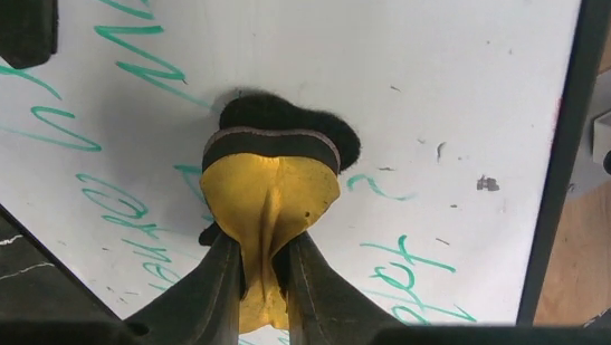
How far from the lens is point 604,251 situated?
46.5cm

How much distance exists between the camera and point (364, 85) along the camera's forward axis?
0.12 m

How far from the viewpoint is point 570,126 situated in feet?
0.40

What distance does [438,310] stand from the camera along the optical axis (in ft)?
0.64

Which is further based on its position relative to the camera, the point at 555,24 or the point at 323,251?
the point at 323,251

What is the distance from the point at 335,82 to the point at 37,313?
0.789 feet

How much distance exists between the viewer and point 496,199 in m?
0.14

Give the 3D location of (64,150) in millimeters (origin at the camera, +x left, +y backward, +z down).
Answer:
(80, -154, -7)

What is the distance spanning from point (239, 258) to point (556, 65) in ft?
0.28

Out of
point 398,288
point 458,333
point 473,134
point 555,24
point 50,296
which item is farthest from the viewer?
point 50,296

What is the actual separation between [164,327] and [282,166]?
0.05m

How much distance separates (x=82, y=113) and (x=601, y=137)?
0.37 meters

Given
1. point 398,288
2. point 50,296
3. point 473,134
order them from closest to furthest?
point 473,134 < point 398,288 < point 50,296

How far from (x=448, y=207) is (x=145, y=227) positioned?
4.28 inches

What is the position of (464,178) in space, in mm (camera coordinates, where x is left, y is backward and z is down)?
(-44, -139, 2)

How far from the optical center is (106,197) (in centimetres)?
16.9

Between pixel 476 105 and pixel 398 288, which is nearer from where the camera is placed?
pixel 476 105

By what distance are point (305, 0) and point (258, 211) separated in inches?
2.02

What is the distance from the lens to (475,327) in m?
0.04

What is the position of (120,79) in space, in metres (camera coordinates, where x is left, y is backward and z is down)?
(0.051, -0.129, -0.025)

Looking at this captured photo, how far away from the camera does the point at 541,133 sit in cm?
12.5

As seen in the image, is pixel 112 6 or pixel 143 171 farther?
pixel 143 171

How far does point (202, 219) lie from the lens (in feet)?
0.56
